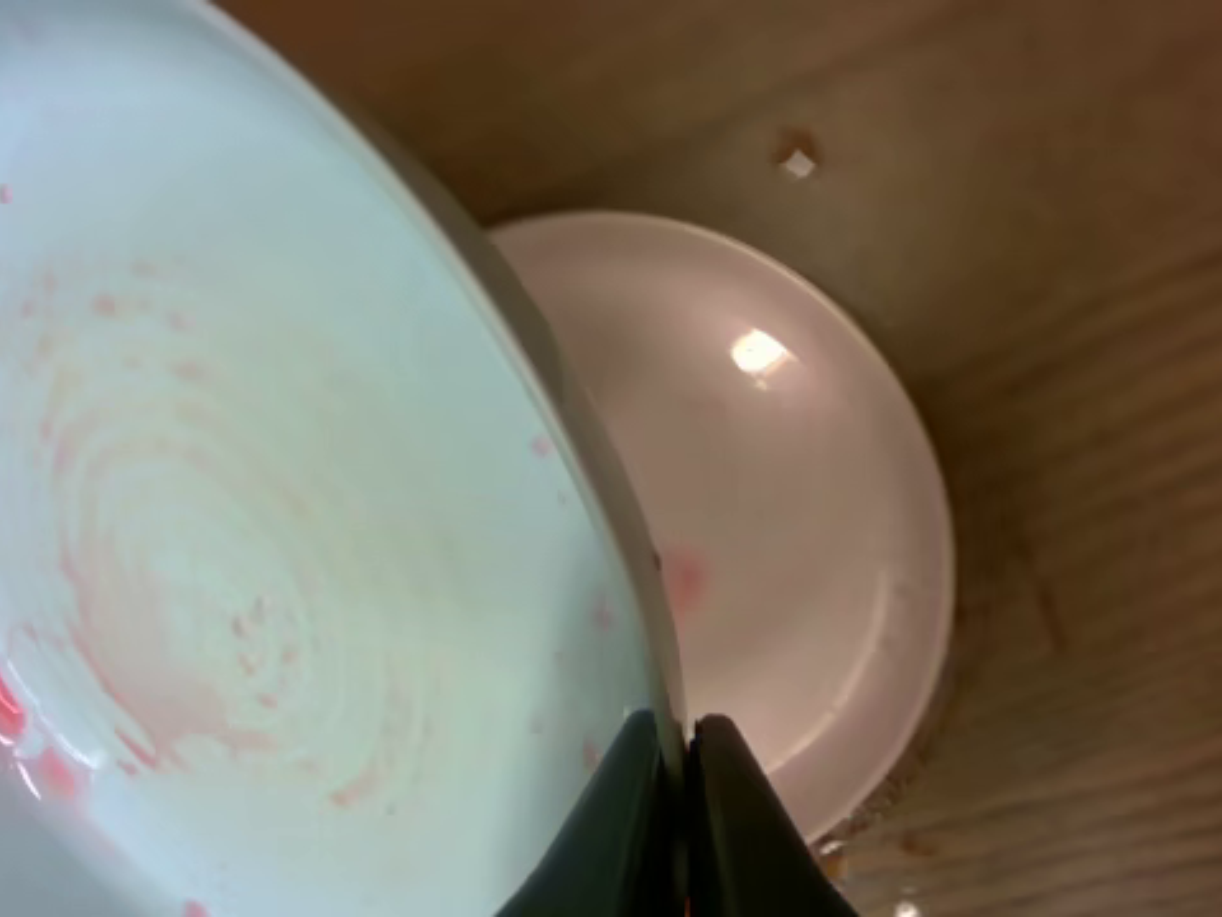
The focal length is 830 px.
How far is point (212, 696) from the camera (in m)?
0.141
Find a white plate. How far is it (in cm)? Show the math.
Pixel: (754, 411)
Edges: (661, 220), (888, 771)
Apparent span = sqrt((888 - 661)^2 + (771 - 220)^2) = 596 px
Real span ≈ 16.3 cm
Depth = focal length * real span / apparent span = 830 * 16.3 / 596 = 22.7 cm
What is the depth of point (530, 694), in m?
0.118
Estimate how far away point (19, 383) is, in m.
0.139
